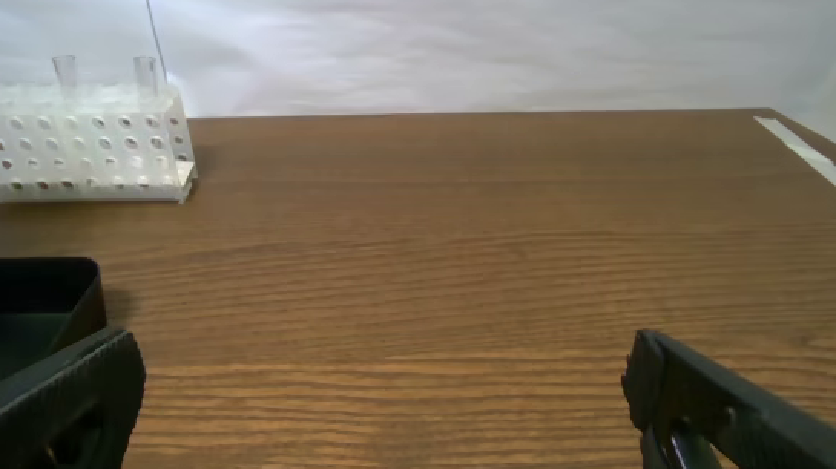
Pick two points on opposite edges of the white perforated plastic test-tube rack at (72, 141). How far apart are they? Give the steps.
Actual size ≈ 12.7 cm
Opposite edges: (68, 57), (71, 200)
Size in pixels = √((71 − 68)² + (200 − 57)²) = 143 px
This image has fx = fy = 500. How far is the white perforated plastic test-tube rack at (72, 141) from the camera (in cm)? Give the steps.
Distance from the camera = focal length × actual size ÷ size in pixels = 500 × 12.7 ÷ 143 = 44.4 cm
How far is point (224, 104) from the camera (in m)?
0.61
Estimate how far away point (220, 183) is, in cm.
48.7
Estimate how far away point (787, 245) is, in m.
0.41
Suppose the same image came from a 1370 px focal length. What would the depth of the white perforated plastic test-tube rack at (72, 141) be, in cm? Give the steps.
Distance from the camera = focal length × actual size ÷ size in pixels = 1370 × 12.7 ÷ 143 = 121.7 cm
